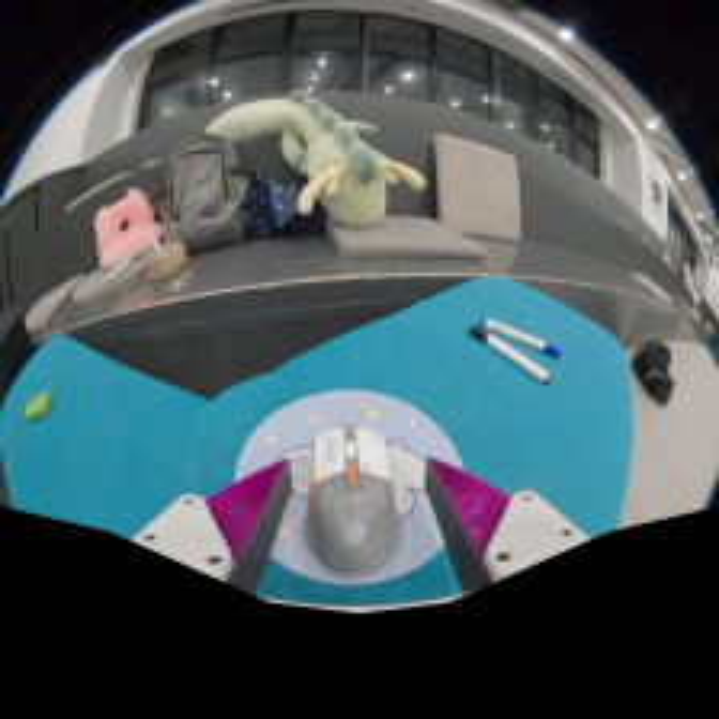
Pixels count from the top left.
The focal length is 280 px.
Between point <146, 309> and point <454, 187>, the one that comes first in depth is point <146, 309>.
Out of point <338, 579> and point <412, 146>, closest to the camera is point <338, 579>.
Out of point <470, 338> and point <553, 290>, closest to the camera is point <470, 338>.
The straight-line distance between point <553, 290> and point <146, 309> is 114.6 centimetres.
